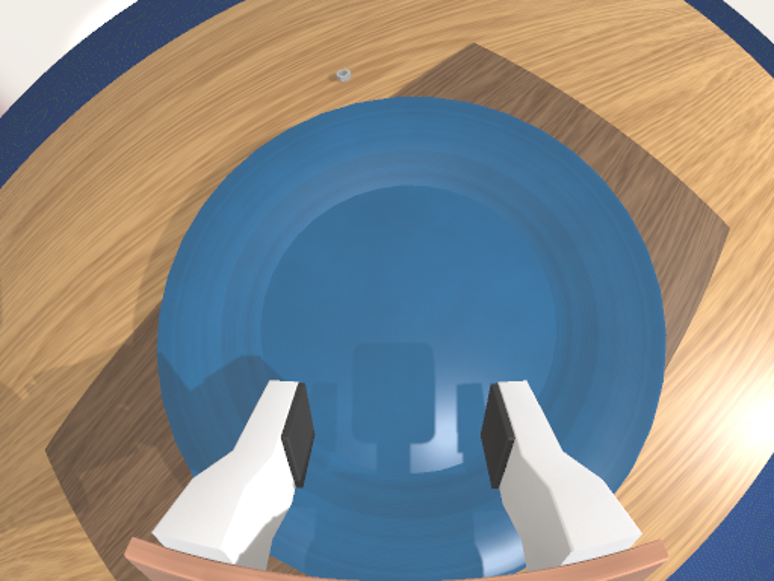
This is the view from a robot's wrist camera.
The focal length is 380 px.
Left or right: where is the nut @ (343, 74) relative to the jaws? left
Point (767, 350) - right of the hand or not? Yes
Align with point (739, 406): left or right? right
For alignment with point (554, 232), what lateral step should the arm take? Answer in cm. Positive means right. 8.4
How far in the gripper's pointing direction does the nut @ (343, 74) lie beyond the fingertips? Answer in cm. 21.6
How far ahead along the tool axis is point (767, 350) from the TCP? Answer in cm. 4.6
